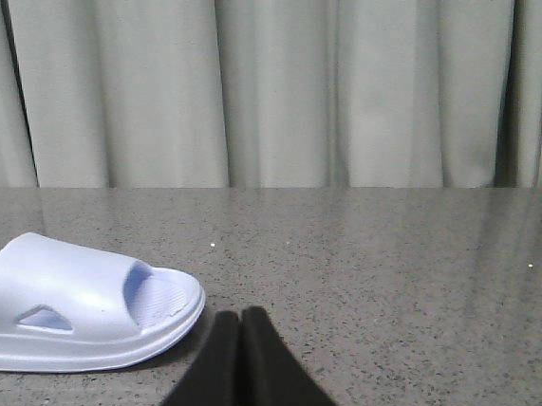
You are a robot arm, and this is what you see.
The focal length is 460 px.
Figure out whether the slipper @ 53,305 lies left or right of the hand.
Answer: left
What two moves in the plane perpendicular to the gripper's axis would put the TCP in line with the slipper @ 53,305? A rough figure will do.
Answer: left: 10 cm and down: 7 cm
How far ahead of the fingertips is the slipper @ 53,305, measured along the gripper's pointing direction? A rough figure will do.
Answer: 13 cm
